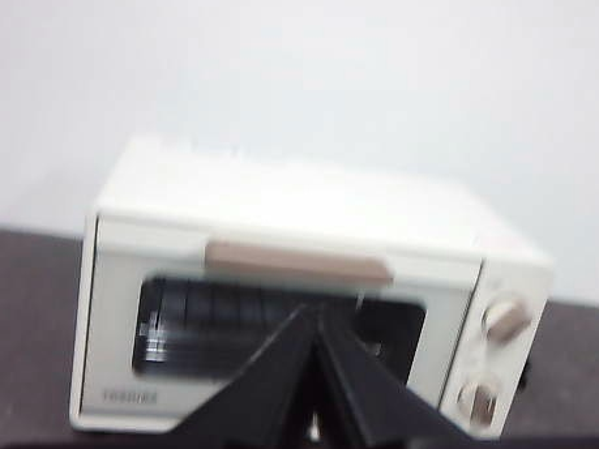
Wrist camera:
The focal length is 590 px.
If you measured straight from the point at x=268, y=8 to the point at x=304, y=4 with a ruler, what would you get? about 4.7cm
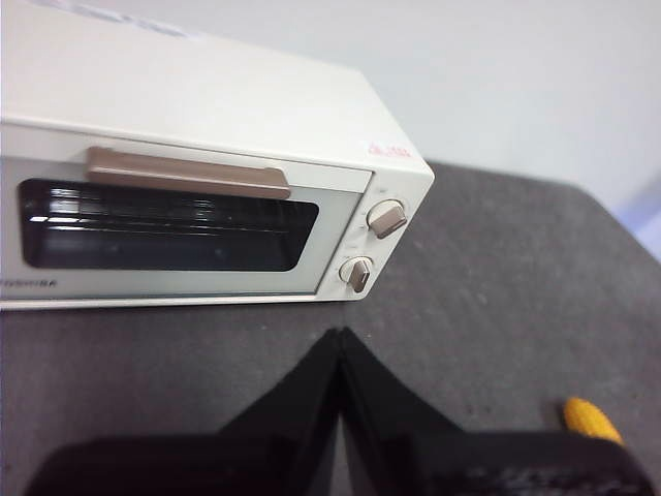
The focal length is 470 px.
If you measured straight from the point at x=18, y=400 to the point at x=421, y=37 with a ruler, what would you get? about 70.5cm
